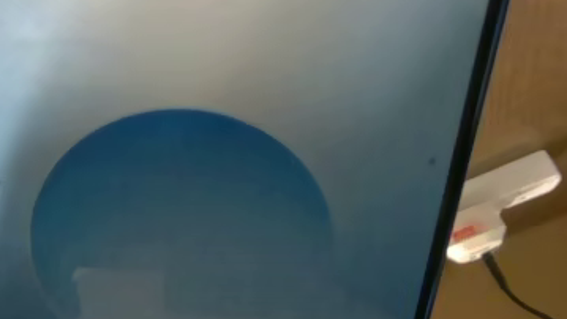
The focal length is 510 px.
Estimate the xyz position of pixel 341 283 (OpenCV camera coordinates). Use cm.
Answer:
(0.8, 1.9, 7.8)

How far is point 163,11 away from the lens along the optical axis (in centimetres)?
6.2

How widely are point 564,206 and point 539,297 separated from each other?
14.7 cm

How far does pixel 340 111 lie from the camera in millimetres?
70

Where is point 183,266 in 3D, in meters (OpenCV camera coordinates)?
(-0.015, 0.016, 0.073)

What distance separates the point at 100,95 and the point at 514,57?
0.904 ft

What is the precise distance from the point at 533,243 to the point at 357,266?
0.831 metres

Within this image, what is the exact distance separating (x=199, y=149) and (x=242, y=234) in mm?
14

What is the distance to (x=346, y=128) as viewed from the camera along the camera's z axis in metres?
0.071

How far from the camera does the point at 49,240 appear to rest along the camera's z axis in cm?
6.9

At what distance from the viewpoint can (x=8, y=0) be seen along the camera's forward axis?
0.058m

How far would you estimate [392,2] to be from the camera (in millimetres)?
66

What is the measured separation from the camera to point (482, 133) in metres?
0.382

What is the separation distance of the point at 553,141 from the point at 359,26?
17.39 inches

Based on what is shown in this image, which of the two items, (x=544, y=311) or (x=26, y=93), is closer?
(x=26, y=93)

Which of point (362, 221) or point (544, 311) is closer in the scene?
point (362, 221)

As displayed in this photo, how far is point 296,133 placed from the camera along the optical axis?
70mm

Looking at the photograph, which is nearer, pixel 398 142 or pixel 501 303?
pixel 398 142

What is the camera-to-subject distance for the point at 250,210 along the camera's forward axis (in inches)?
2.84

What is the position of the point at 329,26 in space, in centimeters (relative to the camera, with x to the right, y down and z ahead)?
(0.5, -1.6, 6.6)

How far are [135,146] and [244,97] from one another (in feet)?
0.052
